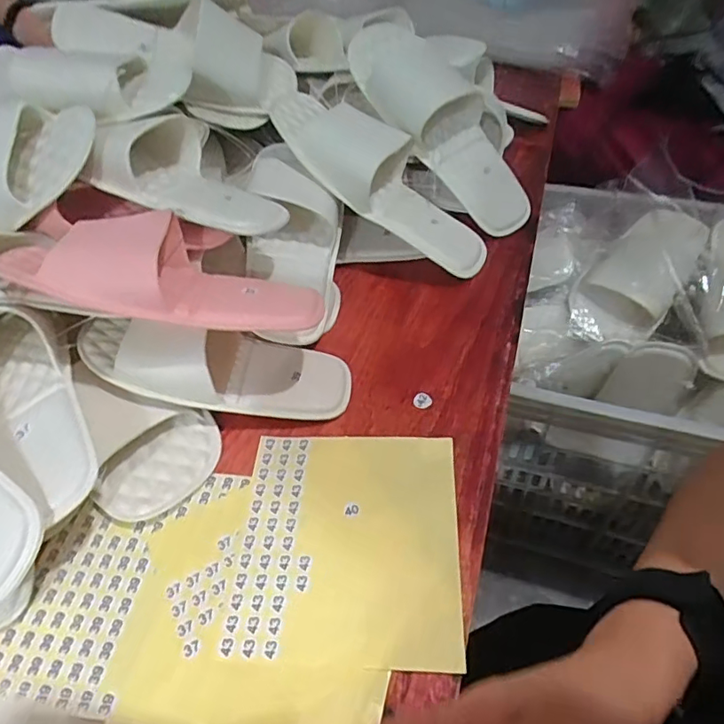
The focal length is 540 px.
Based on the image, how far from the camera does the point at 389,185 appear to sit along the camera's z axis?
23.10 inches

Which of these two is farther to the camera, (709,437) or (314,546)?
(709,437)

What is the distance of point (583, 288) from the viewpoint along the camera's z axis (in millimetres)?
671

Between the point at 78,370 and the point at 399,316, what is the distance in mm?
292

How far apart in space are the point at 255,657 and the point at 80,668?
0.11 metres

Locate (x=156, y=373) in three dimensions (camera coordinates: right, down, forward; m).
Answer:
(-0.161, 0.009, 0.425)

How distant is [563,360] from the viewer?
0.65m

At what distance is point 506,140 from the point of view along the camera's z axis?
73.1 centimetres

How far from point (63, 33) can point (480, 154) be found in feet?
1.53

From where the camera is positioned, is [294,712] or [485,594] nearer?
[294,712]

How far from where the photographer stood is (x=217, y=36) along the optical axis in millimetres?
598

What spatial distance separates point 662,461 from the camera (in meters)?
0.63

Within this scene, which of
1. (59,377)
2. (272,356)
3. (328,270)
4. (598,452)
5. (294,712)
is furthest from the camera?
(598,452)

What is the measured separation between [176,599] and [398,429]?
0.673 ft

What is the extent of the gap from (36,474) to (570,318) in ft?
1.94

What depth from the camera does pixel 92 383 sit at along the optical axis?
1.393 ft

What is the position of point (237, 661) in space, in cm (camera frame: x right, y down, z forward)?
(-7.8, 18.6, 33.6)

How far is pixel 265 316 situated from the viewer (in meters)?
0.40

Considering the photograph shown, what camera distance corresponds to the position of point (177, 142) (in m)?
0.52

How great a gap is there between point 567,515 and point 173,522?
600 millimetres

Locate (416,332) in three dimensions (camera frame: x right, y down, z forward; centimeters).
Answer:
(5.3, -2.9, 52.4)

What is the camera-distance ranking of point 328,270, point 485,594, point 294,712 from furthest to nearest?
1. point 485,594
2. point 328,270
3. point 294,712

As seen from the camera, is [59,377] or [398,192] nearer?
[59,377]
